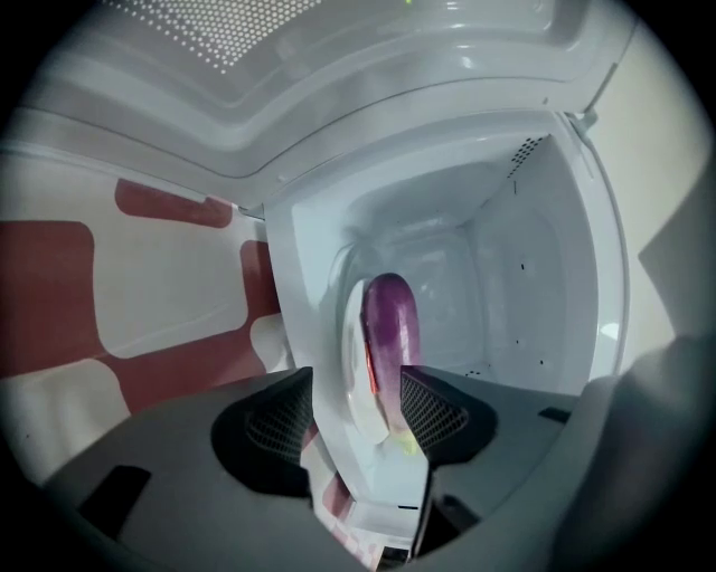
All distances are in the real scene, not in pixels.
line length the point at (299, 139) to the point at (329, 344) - 5.2 inches.
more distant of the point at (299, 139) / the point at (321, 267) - The point at (321, 267).
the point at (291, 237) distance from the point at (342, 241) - 2.8 inches.
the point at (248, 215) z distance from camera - 4.7 inches.
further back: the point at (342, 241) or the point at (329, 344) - The point at (342, 241).
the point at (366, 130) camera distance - 2.5 inches.
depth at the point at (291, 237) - 4.4 inches.
